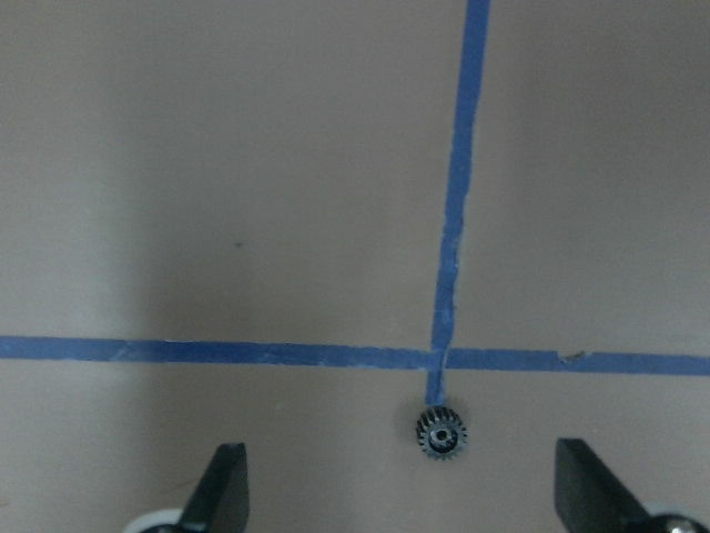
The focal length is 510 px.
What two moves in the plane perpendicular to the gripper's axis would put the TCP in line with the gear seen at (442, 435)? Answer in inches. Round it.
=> Right by 1 in and down by 1 in.
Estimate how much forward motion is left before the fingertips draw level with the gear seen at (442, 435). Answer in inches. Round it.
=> 3 in.
